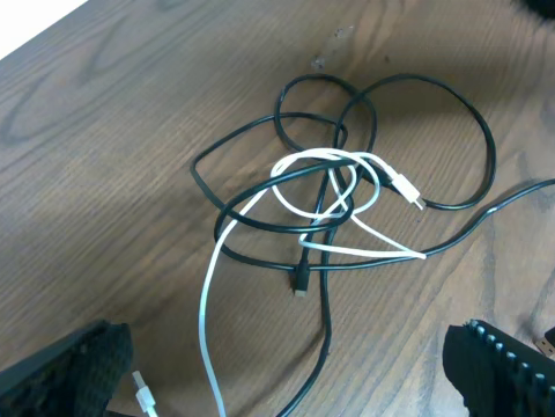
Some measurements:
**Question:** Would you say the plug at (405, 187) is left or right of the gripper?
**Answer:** right

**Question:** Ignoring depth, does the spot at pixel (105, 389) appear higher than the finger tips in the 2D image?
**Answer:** no

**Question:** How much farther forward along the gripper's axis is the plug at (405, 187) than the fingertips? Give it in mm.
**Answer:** 238

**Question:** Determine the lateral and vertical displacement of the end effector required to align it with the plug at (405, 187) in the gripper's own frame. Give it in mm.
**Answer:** right 102 / down 57

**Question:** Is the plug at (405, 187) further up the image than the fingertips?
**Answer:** yes

